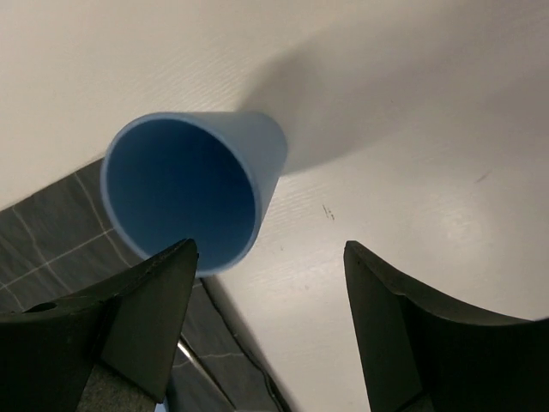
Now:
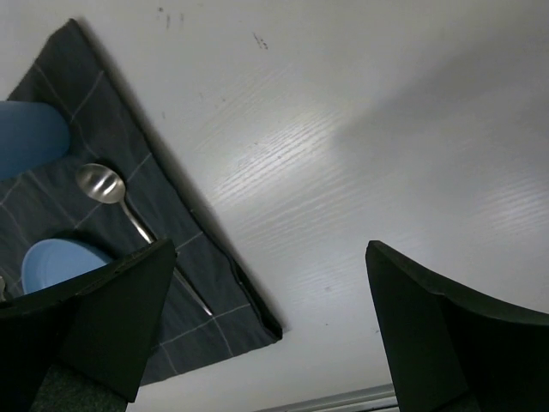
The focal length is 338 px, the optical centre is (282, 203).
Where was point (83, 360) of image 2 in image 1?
on the gripper
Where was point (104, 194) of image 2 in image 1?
hidden
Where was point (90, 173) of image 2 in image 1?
hidden
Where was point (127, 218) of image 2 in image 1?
hidden
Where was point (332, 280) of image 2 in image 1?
[358, 399]
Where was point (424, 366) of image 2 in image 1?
on the gripper
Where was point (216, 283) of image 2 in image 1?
[247, 390]
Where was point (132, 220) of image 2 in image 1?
hidden
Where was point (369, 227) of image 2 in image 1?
hidden
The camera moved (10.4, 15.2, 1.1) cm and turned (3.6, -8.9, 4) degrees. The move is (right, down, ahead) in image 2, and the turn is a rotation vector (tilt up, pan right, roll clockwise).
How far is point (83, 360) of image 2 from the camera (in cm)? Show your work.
Same point in image 1: it moves with the camera, so can't triangulate
Depth ≈ 8.3 cm
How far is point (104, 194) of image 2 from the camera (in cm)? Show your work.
Same point in image 1: hidden, so can't triangulate
Depth ≈ 36.4 cm
